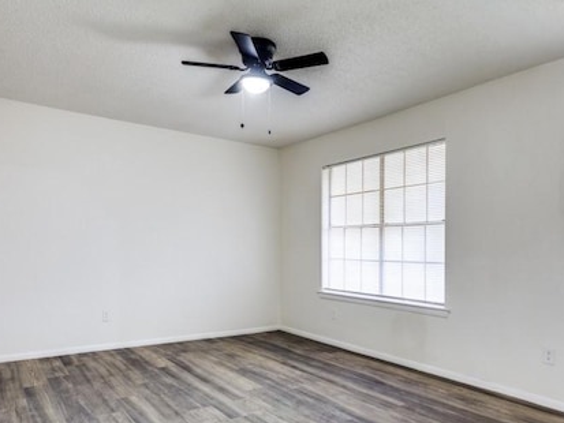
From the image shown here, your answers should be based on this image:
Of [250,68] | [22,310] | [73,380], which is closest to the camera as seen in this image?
[250,68]

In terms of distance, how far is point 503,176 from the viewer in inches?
140

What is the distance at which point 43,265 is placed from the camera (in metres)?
4.27

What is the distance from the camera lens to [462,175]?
12.6ft

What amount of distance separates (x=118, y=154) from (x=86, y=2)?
2.43m

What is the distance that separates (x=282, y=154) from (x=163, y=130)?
5.71 ft

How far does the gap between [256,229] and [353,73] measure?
112 inches

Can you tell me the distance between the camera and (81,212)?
14.9 ft

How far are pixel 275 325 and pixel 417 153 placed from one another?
3088 mm

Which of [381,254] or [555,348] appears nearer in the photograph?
[555,348]

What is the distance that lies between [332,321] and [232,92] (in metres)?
3.01

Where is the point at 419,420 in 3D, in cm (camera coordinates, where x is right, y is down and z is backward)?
(94, 144, -279)

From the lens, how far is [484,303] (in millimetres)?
3582

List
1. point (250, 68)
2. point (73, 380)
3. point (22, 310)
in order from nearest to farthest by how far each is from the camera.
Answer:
point (250, 68), point (73, 380), point (22, 310)

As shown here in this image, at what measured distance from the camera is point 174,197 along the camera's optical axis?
17.1ft

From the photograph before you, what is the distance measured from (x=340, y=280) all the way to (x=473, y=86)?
2.53 metres

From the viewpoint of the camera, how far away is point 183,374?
3721 mm

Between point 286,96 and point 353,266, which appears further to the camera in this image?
point 353,266

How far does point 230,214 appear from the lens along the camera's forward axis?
18.5 feet

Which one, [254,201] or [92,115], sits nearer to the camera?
[92,115]

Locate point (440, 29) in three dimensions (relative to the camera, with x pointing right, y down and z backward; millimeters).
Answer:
(1030, -1176, -2916)

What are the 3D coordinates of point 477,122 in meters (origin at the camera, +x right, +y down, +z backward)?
(1.68, -0.75, -3.79)

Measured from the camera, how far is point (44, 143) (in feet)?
14.5
